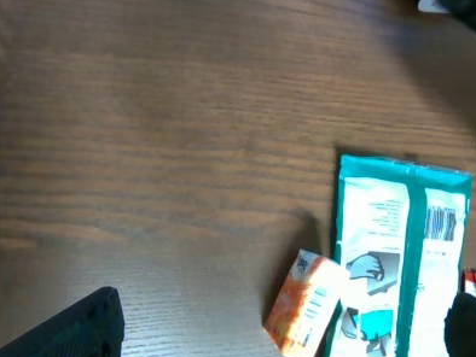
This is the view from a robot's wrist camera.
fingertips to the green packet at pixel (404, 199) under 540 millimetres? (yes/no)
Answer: Yes.
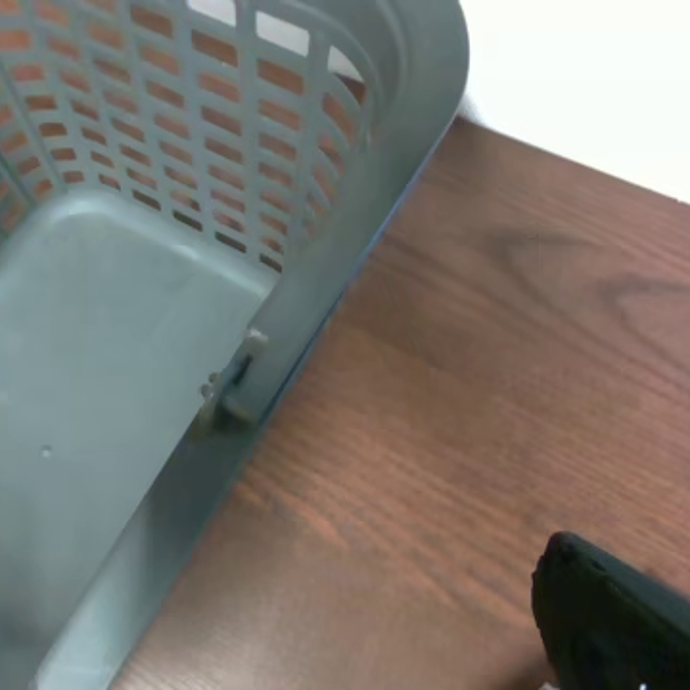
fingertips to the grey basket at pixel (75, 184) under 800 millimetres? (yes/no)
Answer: Yes.
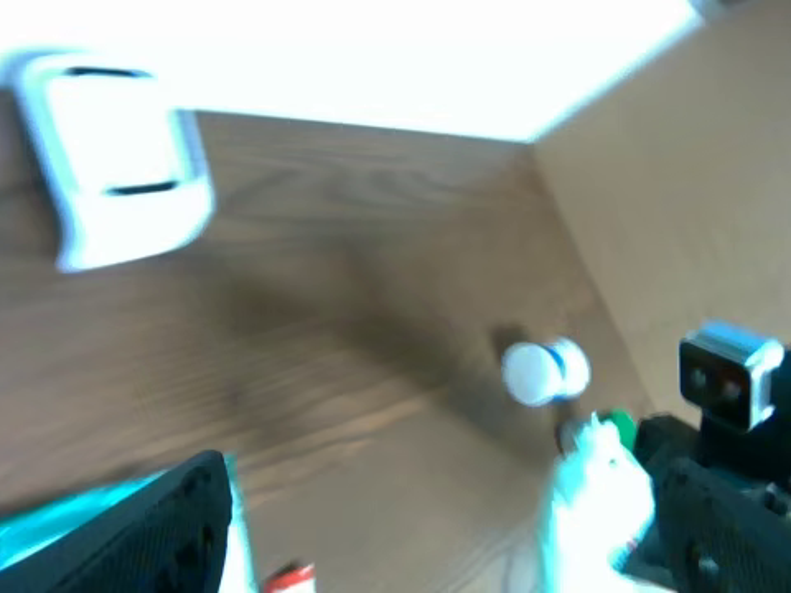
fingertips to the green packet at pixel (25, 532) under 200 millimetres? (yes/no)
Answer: No.
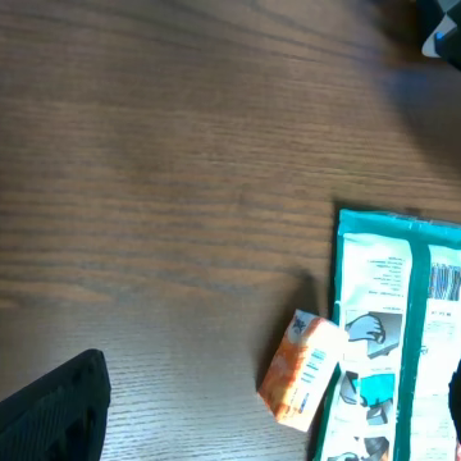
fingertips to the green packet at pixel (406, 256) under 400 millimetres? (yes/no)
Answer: Yes.
